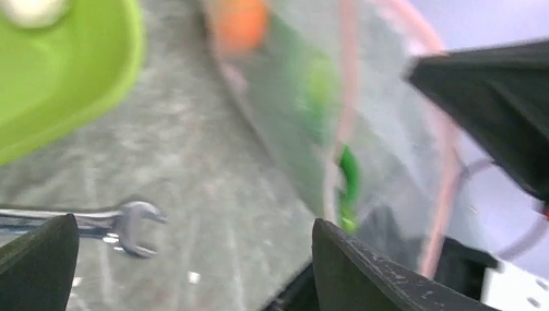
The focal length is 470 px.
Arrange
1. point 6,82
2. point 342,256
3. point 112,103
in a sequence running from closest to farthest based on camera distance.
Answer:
point 342,256
point 112,103
point 6,82

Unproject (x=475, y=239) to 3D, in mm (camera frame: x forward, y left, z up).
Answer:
(734, -293, -125)

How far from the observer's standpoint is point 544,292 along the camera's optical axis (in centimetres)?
41.8

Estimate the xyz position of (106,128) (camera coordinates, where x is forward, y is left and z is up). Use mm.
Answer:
(367, 136, 22)

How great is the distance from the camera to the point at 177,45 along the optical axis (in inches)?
16.61

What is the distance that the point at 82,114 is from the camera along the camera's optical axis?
0.910 feet

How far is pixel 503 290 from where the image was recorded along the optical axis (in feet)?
1.372

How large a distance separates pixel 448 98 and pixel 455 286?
0.239 m

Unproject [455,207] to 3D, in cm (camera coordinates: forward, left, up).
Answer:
(70.5, -25.4, -7.5)

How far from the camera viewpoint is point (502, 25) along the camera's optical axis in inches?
23.09

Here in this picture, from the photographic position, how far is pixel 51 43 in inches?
13.40

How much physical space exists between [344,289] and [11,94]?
0.299 metres

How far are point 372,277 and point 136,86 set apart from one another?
0.334 m

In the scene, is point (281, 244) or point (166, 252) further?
point (281, 244)

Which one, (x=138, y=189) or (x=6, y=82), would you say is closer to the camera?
(x=6, y=82)

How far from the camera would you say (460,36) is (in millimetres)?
625

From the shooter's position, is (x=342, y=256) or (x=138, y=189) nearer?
(x=342, y=256)

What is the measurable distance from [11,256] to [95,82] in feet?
0.793

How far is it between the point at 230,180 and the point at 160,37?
0.476 ft

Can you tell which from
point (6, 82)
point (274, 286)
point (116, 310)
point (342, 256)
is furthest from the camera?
point (274, 286)

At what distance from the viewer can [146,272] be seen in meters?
0.377

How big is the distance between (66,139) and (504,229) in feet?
2.110

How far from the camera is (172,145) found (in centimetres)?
40.7
